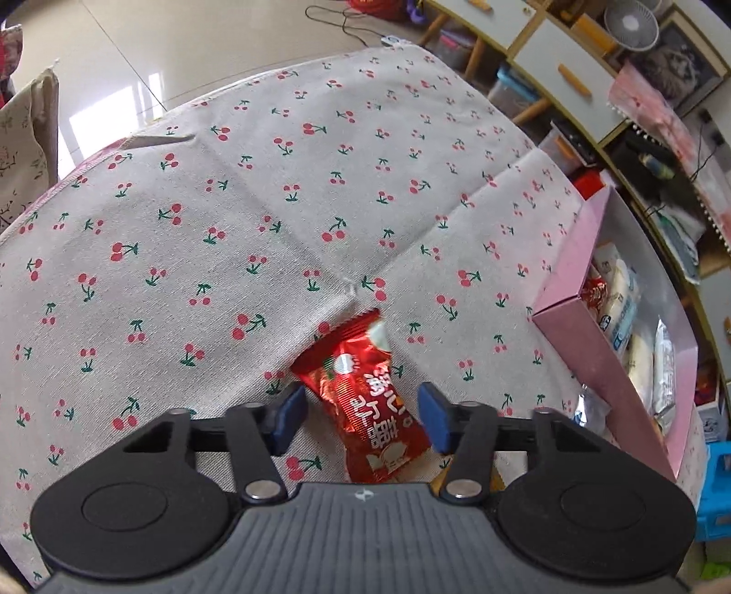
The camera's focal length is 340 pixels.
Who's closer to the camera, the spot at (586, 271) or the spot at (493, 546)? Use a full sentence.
In this photo, of the spot at (586, 271) and the spot at (493, 546), the one closer to the camera is the spot at (493, 546).
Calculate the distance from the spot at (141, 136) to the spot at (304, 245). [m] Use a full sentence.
The estimated distance from the spot at (304, 245) to the spot at (141, 136) is 0.145 m.
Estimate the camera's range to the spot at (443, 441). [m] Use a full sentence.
The estimated depth of the spot at (443, 441) from the camera is 0.099 m.
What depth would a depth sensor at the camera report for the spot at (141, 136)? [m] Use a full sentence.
The camera's distance to the spot at (141, 136) comes out to 0.174 m.
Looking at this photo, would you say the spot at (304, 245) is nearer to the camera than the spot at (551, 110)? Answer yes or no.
Yes.
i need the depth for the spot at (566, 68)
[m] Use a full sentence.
The estimated depth of the spot at (566, 68) from the camera is 0.637 m.
